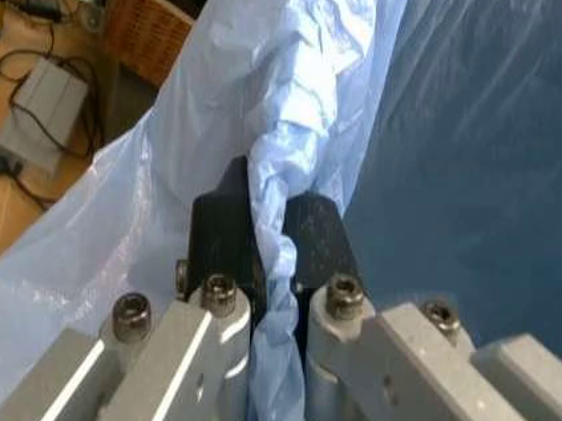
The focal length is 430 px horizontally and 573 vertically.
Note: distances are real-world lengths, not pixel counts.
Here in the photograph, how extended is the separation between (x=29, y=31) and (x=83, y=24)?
0.16 metres

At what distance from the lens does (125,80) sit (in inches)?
40.42

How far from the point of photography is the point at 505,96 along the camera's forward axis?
0.20m

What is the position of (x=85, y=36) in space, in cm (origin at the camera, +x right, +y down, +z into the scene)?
(-56.2, -37.6, 115.8)

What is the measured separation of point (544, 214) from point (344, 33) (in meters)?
0.15

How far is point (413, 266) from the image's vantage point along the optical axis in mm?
248

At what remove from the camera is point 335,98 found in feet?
0.41

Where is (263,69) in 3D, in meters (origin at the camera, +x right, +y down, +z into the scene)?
(-0.005, -0.031, 0.125)

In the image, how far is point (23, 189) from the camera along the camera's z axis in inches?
33.30

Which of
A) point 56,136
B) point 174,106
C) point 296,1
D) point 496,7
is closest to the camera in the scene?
point 296,1

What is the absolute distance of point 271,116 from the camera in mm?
115

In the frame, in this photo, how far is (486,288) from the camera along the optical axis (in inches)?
9.66

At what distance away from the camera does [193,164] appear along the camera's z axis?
143 mm

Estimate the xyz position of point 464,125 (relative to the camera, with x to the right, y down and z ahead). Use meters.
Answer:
(0.085, -0.030, 0.213)

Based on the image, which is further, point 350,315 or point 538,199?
point 538,199

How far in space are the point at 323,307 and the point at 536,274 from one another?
0.596 ft

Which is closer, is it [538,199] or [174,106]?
[174,106]

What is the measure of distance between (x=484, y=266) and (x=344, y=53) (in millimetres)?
156

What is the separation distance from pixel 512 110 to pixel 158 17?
87.5cm

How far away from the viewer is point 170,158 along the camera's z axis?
0.15m

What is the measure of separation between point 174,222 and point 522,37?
0.511ft

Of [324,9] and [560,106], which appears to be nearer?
[324,9]

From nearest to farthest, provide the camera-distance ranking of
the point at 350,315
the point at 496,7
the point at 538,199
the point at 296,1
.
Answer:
the point at 350,315 < the point at 296,1 < the point at 496,7 < the point at 538,199
